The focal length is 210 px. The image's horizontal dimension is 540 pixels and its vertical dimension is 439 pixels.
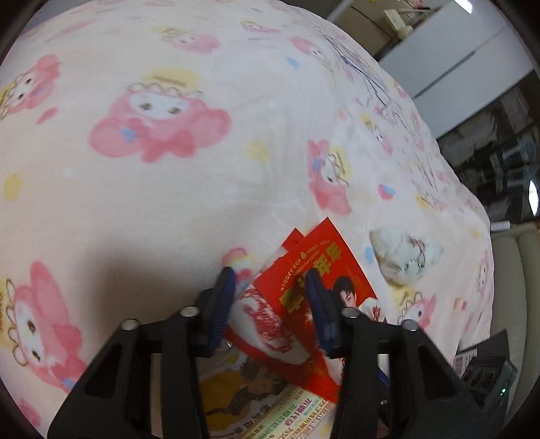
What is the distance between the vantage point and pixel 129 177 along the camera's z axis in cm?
8.6

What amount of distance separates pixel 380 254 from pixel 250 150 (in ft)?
0.513

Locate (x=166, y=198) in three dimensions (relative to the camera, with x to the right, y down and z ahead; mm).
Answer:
(-50, -12, 95)

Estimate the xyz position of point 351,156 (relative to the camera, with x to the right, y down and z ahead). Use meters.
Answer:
(0.102, -0.079, 0.231)

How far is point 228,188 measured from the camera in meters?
0.114

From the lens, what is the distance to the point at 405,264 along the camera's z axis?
0.573 ft

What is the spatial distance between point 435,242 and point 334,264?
0.558ft

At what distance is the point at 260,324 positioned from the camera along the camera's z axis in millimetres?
106

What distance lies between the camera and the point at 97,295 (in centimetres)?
6.7

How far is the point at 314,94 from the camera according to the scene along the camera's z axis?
179 mm

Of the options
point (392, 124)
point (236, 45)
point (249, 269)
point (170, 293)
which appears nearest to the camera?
point (170, 293)

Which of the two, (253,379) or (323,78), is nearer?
(253,379)

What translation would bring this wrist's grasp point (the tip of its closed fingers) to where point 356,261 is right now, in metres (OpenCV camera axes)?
(0.072, -0.003, 0.026)

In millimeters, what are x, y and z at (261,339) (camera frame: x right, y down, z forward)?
(-3, 65, 103)

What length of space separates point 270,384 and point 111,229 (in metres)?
0.121

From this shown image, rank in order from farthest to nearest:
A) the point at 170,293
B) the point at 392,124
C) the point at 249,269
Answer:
the point at 392,124, the point at 249,269, the point at 170,293

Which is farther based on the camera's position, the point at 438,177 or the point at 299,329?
the point at 438,177

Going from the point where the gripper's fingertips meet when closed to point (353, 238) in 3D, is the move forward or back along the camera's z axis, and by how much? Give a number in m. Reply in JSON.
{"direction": "forward", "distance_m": 0.050}

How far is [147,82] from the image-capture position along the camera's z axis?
9.9 cm

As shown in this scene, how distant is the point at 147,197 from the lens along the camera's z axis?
0.090 metres

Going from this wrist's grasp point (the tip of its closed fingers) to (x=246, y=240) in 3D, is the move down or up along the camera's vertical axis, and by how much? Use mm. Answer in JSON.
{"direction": "up", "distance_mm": 25}

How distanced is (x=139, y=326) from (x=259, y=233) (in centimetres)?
8.2

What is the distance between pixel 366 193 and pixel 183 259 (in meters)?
0.204

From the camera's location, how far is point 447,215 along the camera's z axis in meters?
0.228

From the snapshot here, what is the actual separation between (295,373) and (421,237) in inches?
7.82

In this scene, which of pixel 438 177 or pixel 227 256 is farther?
pixel 438 177

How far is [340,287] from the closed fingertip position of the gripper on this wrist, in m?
0.054
